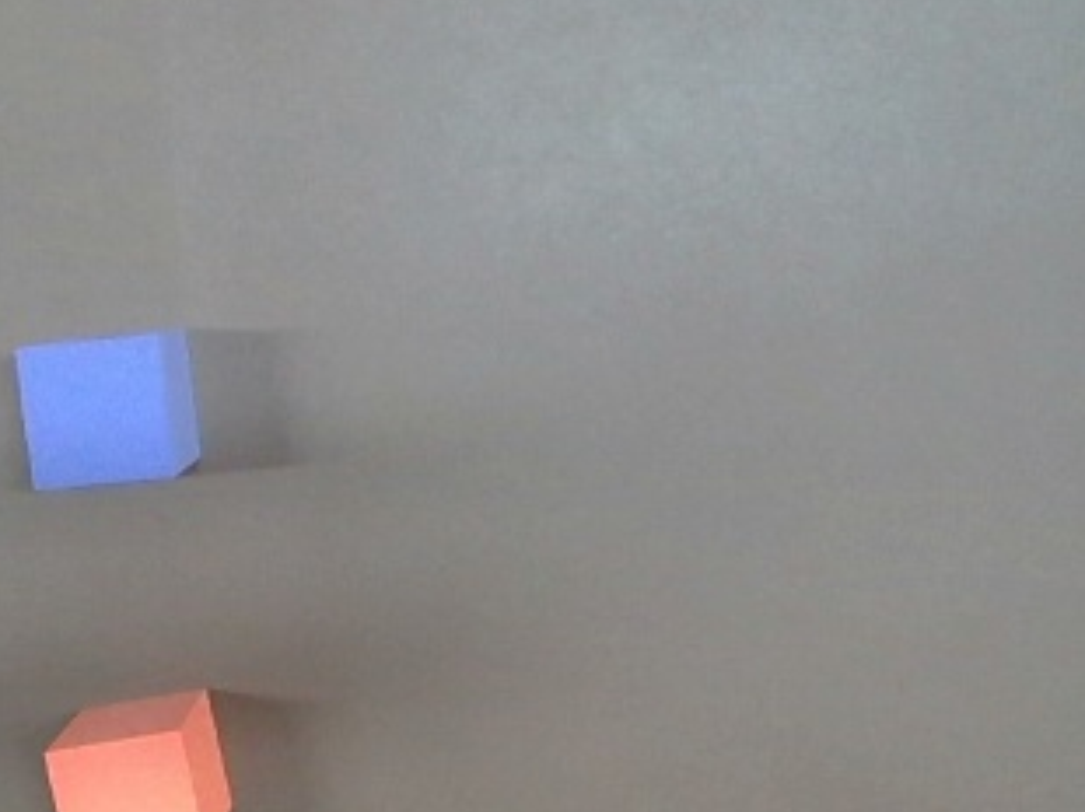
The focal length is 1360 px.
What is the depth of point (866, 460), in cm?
61.6
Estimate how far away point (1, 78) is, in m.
0.60
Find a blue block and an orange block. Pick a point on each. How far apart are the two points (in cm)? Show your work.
Blue block: pixel (103, 397), depth ~ 56.1 cm
Orange block: pixel (134, 771), depth ~ 59.1 cm
Offset in the image plane ~ 16.2 cm
Depth offset = 59.1 - 56.1 = 3.0 cm
Distance = sqrt(offset in the image plane**2 + depth offset**2) = sqrt(16.2**2 + 3.0**2) = 16.5 cm
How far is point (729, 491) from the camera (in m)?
0.62
